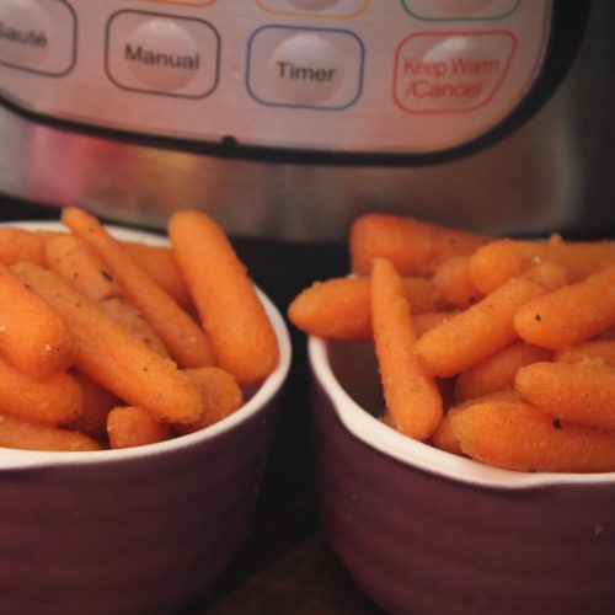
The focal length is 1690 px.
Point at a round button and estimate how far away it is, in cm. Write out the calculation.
Pixel: (306, 69)
Edge pixels: (269, 64), (343, 73)
Size in the image = sqrt((343 - 269)^2 + (73 - 64)^2) = 75 px
True size ≈ 1.5 cm
Depth = focal length * true size / size in the image = 1690 * 1.5 / 75 = 33.8 cm
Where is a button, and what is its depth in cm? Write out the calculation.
Pixel: (450, 70)
Edge pixels: (395, 85), (514, 52)
Size in the image = sqrt((514 - 395)^2 + (85 - 52)^2) = 123 px
True size ≈ 2.6 cm
Depth = focal length * true size / size in the image = 1690 * 2.6 / 123 = 35.7 cm
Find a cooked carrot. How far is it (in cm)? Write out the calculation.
Pixel: (116, 352)
Edge pixels: (17, 263), (192, 421)
Size in the image = sqrt((192 - 17)^2 + (421 - 263)^2) = 236 px
True size ≈ 4.5 cm
Depth = focal length * true size / size in the image = 1690 * 4.5 / 236 = 32.2 cm
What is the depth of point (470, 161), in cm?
36.7
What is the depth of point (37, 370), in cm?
31.4
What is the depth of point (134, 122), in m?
0.362
